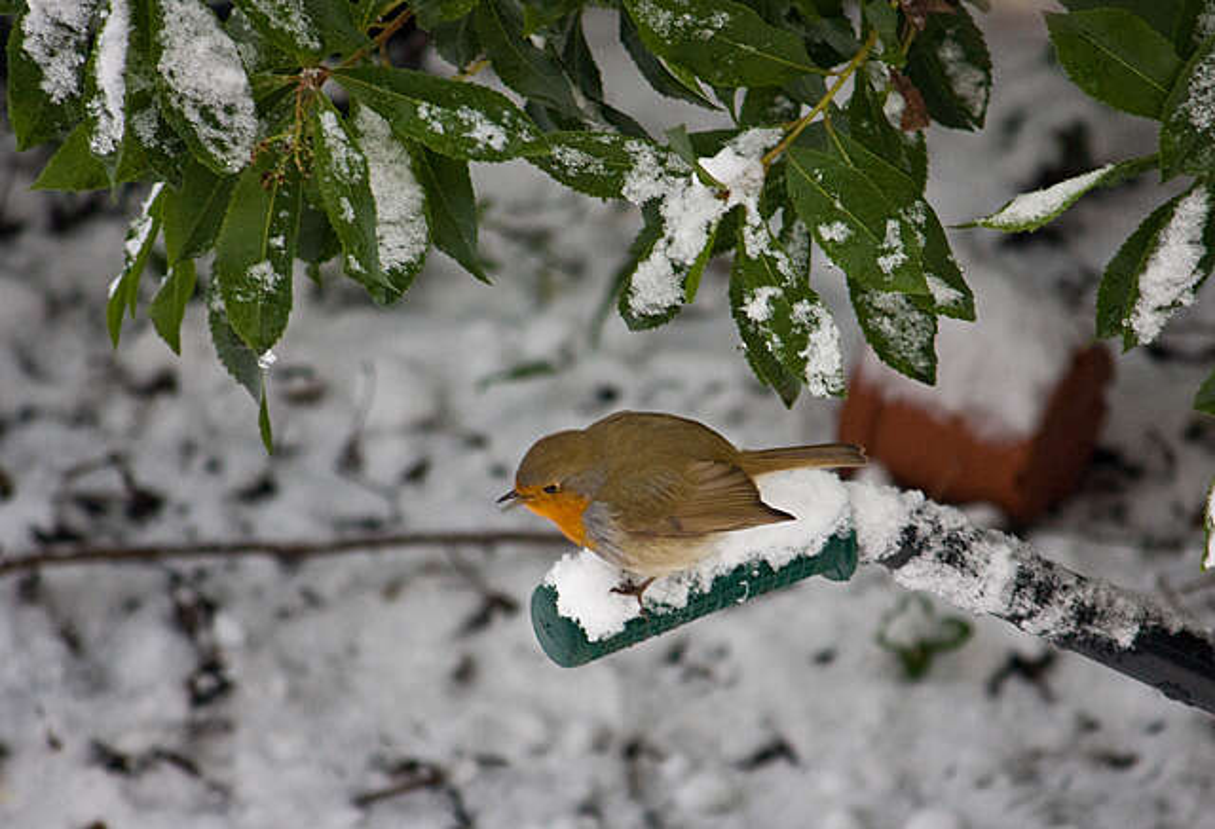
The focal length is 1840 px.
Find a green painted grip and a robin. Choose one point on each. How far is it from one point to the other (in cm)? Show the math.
Green painted grip: pixel (695, 607), depth ≈ 71.0 cm
Robin: pixel (657, 488), depth ≈ 71.5 cm
Offset in the image plane ≈ 4.8 cm
Depth offset = 71.5 − 71.0 = 0.5 cm
Straight-line distance = √(offset in the image plane² + depth offset²) = √(4.8² + 0.5²) = 4.8 cm
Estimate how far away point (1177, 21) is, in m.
0.57
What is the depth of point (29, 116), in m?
0.55
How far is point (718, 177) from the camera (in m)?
0.58
